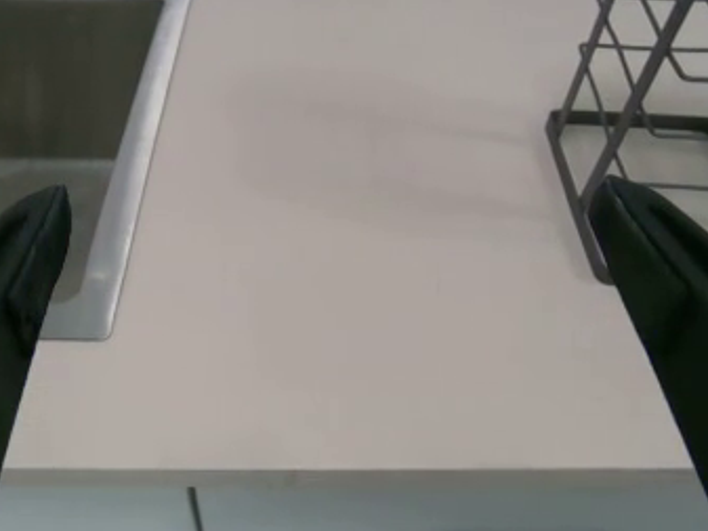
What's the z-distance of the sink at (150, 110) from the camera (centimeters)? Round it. 47 cm
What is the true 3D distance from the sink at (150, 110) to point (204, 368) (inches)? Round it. 9 in
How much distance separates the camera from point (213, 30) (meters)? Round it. 0.55 m
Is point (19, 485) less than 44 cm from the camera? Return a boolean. true
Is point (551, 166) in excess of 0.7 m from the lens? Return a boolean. false
